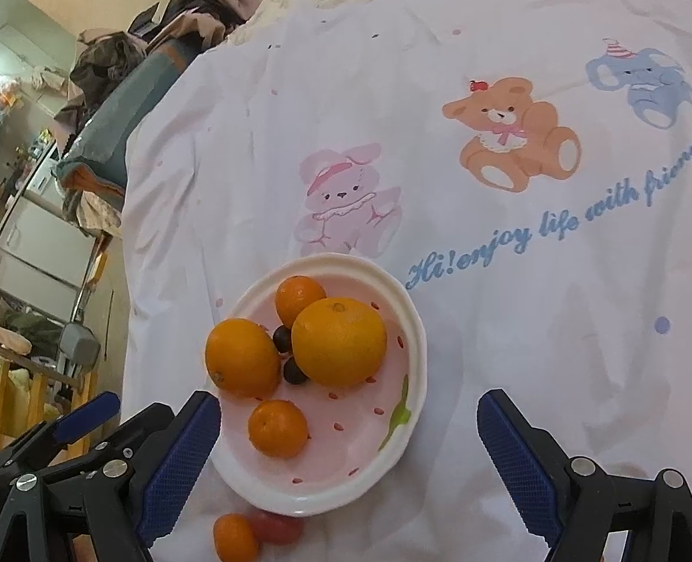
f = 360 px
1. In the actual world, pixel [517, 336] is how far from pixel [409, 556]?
Approximately 0.147 m.
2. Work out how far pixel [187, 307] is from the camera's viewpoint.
Its depth is about 0.349 m.
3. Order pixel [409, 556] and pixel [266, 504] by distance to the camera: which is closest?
Going with pixel [409, 556].
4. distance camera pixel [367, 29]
That's 0.452 m.
